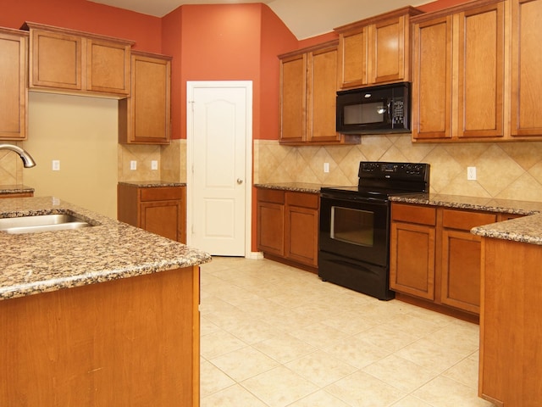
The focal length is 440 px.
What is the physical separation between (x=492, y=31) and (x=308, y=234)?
7.61 ft

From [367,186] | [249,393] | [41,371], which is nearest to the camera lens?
[41,371]

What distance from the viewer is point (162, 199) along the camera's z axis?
4.95 metres

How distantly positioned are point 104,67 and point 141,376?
414 cm

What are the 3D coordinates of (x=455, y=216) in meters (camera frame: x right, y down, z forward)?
(1.31, 0.09, 3.15)

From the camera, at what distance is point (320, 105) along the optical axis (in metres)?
4.61

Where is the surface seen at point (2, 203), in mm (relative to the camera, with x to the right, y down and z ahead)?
(-1657, -3, 2740)

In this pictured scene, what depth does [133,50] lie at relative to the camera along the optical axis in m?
4.89

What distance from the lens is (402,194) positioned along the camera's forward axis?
144 inches

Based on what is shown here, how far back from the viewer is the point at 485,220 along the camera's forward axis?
2975 millimetres

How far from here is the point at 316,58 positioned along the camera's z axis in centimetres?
461

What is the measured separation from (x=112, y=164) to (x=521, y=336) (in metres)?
4.53

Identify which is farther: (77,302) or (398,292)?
(398,292)

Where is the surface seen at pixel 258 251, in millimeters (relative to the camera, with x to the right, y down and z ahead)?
(-142, 552, 5113)

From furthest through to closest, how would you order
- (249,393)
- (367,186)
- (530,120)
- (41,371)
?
(367,186), (530,120), (249,393), (41,371)

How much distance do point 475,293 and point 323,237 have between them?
1487mm

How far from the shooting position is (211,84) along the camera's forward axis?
5008mm

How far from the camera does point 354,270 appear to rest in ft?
12.7

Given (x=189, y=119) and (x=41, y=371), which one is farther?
(x=189, y=119)

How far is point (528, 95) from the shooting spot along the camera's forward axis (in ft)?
9.91

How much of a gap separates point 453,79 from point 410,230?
1.21 metres

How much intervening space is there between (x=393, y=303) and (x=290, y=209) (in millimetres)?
1499
